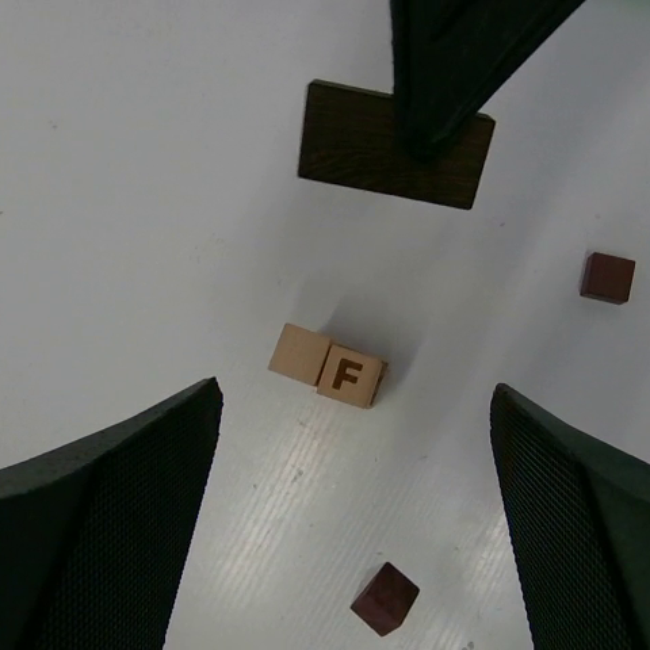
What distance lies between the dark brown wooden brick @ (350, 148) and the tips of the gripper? 0.079 m
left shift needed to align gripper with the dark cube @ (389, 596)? nope
